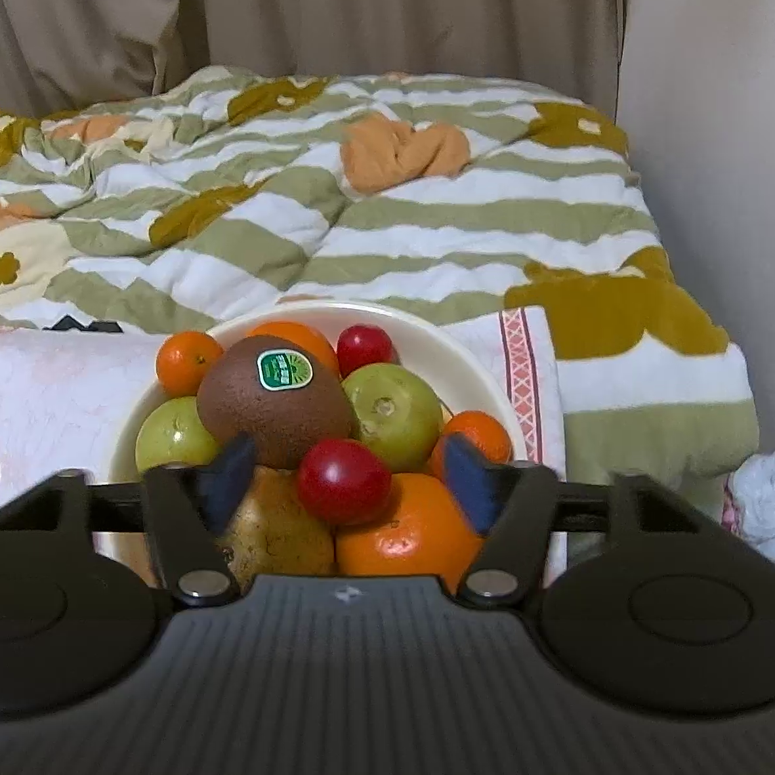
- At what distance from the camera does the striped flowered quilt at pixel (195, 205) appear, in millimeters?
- 723 mm
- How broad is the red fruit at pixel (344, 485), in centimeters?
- 3.3 cm
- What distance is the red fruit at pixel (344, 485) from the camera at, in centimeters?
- 16.1 cm
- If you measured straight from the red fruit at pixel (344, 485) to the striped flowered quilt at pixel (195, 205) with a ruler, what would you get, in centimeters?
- 65.6 cm
